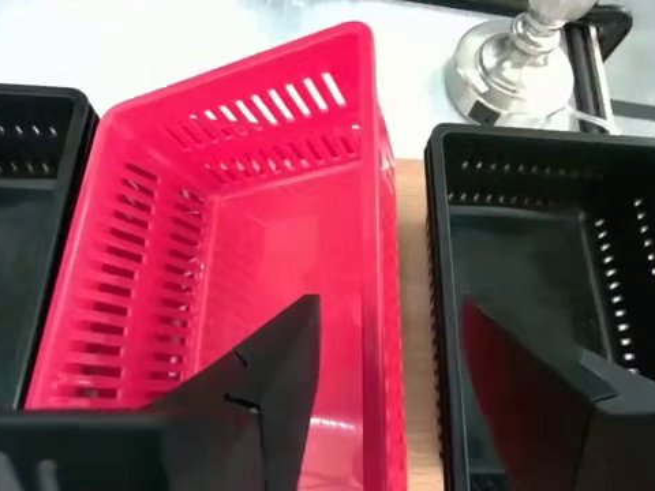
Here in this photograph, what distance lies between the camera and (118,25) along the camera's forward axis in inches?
18.50

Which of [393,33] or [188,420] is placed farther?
[393,33]

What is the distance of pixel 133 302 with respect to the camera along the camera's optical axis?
18.9 centimetres

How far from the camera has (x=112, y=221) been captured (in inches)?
7.28

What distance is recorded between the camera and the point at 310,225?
21.1 cm

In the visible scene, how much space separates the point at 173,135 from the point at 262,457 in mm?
168

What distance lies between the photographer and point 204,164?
21.8cm

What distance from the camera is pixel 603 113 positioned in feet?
1.32

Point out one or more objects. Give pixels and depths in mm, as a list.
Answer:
- red basket (242, 259): 220 mm

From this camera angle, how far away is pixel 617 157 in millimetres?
207

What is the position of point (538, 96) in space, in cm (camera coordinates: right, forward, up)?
(19.3, 39.9, 13.7)

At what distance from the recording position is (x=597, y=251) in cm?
23.1

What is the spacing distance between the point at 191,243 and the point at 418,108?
31.0cm

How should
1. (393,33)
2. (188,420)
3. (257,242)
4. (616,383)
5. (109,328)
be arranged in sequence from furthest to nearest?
(393,33) > (257,242) > (109,328) > (616,383) > (188,420)

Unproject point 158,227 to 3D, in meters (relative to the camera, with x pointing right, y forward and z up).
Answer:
(-0.074, 0.207, 0.008)

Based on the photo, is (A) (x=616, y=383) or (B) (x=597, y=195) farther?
(B) (x=597, y=195)

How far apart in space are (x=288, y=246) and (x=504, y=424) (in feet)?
0.47

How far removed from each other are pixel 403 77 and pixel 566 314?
0.33 metres
